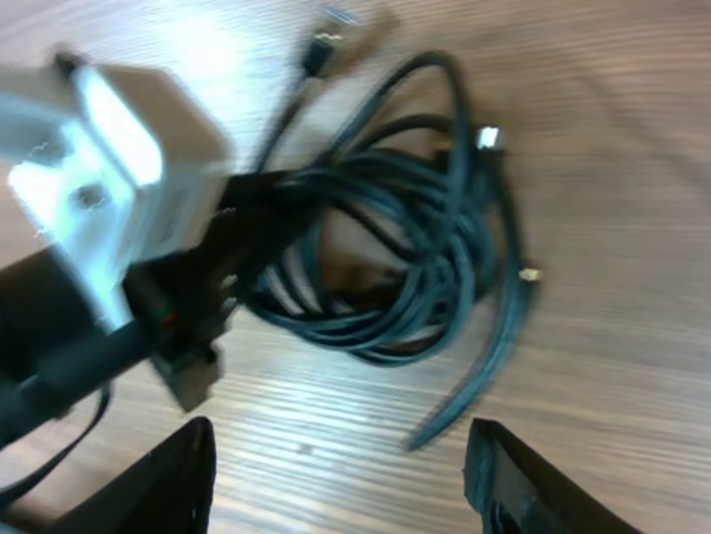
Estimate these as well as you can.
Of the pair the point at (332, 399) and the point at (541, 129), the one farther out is the point at (332, 399).
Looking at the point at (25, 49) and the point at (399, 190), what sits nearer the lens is the point at (399, 190).
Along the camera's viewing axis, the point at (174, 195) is 12.5 centimetres out.
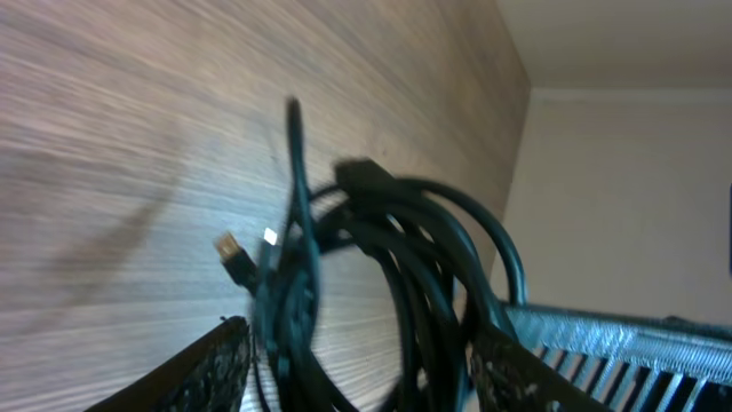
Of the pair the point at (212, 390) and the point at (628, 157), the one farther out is the point at (628, 157).
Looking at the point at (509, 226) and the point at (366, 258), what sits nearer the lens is the point at (366, 258).
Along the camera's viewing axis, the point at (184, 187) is 23.9 centimetres out.
